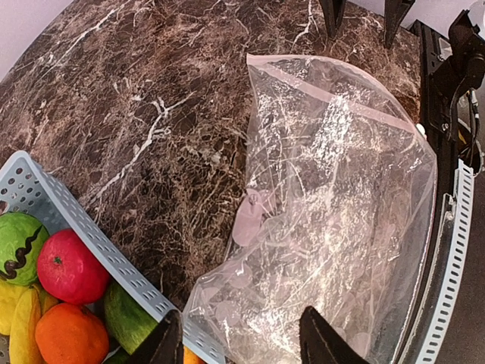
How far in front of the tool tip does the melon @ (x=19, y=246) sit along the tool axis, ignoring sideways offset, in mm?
Approx. 79 millimeters.
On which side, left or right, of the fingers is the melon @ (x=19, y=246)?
My answer: left.
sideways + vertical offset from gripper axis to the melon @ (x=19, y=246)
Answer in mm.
Move the gripper 210 millimeters left and 43 millimeters down.
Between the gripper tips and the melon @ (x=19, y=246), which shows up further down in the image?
In the image, the gripper tips appear further down.
